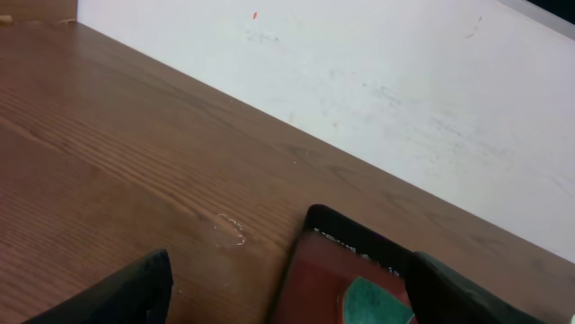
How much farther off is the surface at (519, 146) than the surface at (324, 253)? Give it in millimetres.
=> About 213 mm.
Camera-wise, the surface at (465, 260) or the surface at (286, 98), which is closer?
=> The surface at (465, 260).
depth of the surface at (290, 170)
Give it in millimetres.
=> About 462 mm.
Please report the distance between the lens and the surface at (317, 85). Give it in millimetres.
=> About 554 mm.
